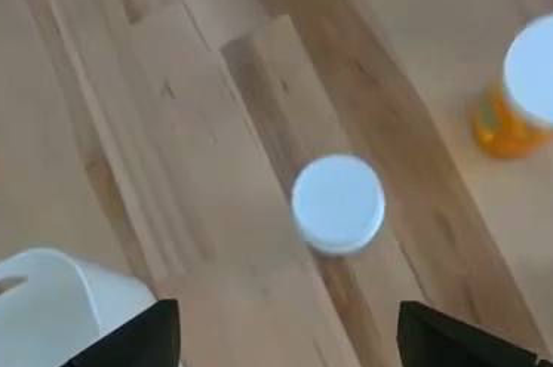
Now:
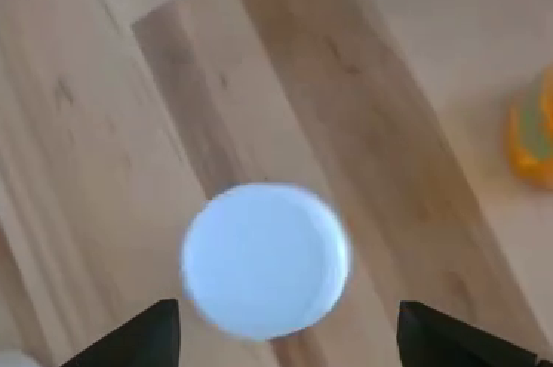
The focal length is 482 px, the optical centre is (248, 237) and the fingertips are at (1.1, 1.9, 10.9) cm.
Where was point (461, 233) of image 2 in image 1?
[445, 187]
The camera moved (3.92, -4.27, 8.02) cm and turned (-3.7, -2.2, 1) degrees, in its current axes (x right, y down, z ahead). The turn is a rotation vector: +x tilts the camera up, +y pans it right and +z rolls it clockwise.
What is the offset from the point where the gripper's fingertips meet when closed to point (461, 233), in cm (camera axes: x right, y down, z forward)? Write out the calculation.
In image 1: (445, 187)
Lens distortion: small
With the camera's turn undone = (445, 187) rotated by (3.7, 2.2, -1) degrees = (468, 150)
Disparity in y = 150 − 233 = -83 px
Pixels from centre = 150 − 237 = -87 px
Depth = (focal length × move down − pixels from centre × move ahead) ÷ disparity = (482 × (-4.27) − (-87) × 8.02) ÷ (-83) = (-2058.14 − (-697.74)) ÷ (-83) = -1360.4 ÷ (-83) = 16.4 cm
Right of the camera = (x − centre x) × depth ÷ focal length = (461 − 248) × 16.4 ÷ 482 = 7.2 cm
Down from the camera = (y − centre y) × depth ÷ focal length = (233 − 237) × 16.4 ÷ 482 = -0.1 cm
From the fingertips = (right, down, depth) − fingertips = (7.2, -0.1, 16.4) − (1.1, 1.9, 10.9) = (6.1, -2.0, 5.5) cm
Between the fingers? no
